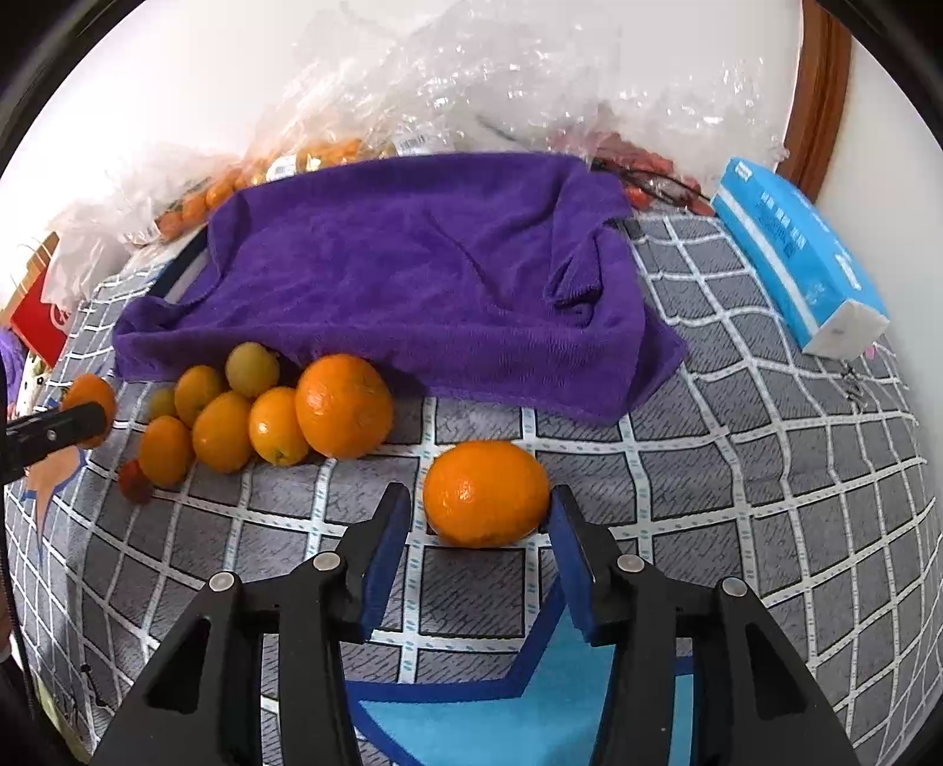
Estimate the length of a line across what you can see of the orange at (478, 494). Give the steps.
Physical size ≈ 3.7 cm
Edges: (423, 494), (549, 494)
Apparent size = 549 - 423 = 126 px
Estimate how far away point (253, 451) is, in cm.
14.0
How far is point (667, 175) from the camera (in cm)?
24.7
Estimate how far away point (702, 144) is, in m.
0.253
